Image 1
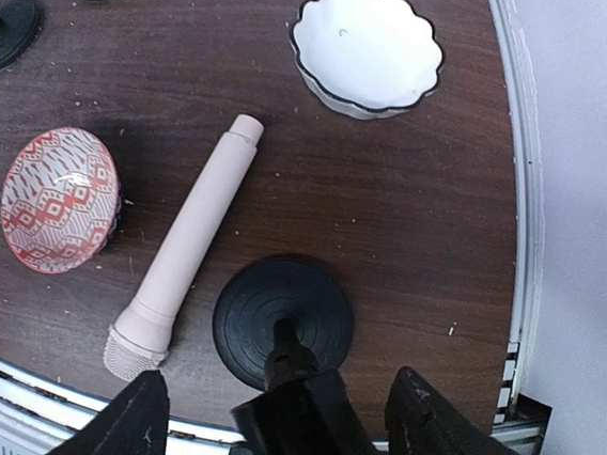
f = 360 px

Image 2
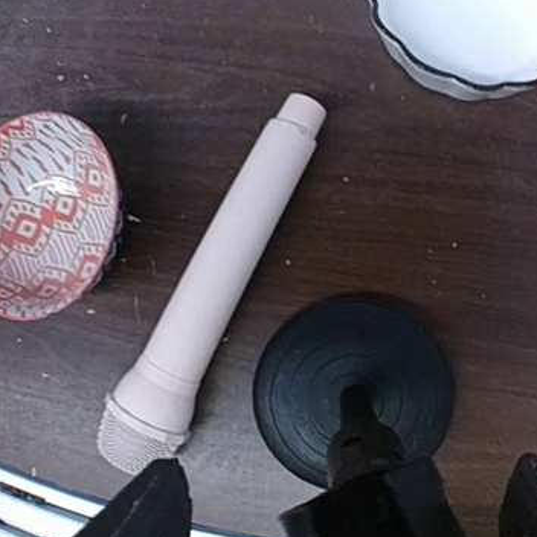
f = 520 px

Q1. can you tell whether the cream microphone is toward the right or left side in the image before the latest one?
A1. left

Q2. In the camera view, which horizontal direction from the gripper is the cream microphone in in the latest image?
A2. left

